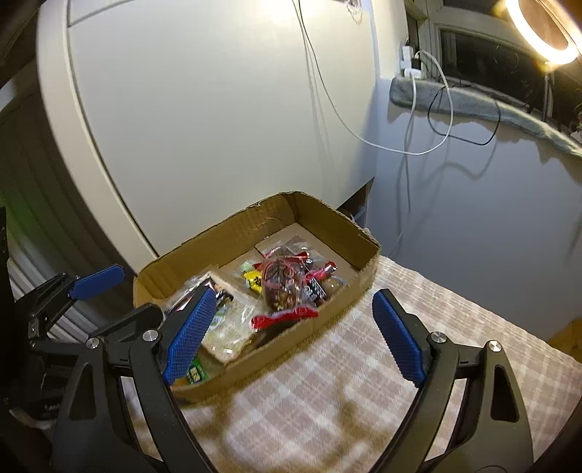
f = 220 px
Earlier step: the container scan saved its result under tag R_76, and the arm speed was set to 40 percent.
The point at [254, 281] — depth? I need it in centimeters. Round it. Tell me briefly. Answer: Roughly 24 centimeters.
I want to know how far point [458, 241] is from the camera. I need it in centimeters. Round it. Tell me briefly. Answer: About 55 centimeters from the camera.
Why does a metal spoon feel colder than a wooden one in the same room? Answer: Metal conducts heat away from your hand faster than wood does.
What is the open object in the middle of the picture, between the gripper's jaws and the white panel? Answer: A cardboard box
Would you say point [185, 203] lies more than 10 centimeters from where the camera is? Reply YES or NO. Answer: YES
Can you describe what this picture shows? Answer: A black gripper with blue pads reaches towards an open brown box of packaged items on a checked surface, with a white panel and a hanging white cable behind it.
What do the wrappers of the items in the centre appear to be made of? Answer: Clear plastic
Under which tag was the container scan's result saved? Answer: R_76
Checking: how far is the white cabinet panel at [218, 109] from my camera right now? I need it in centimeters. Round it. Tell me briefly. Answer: Its depth is about 26 centimeters.
